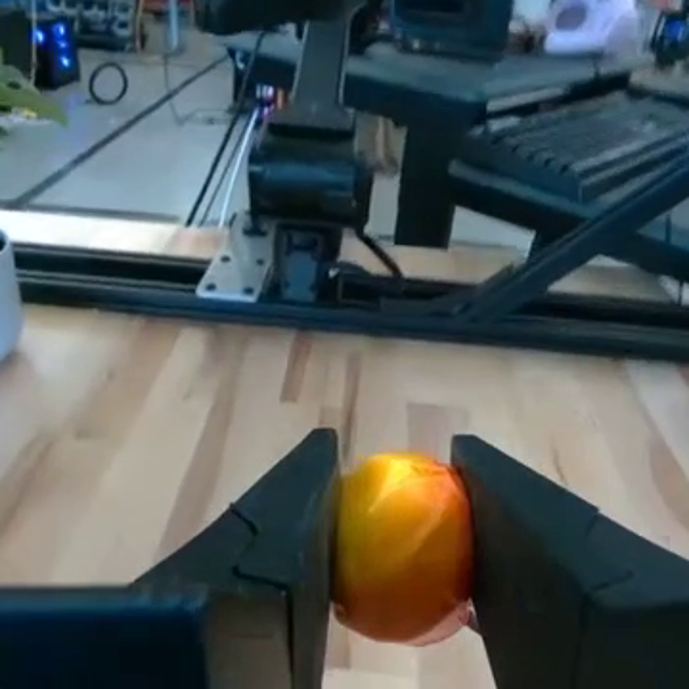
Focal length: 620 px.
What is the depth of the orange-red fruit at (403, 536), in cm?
9.0
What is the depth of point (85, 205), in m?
2.731
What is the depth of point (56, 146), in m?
3.407
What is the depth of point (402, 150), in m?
0.739
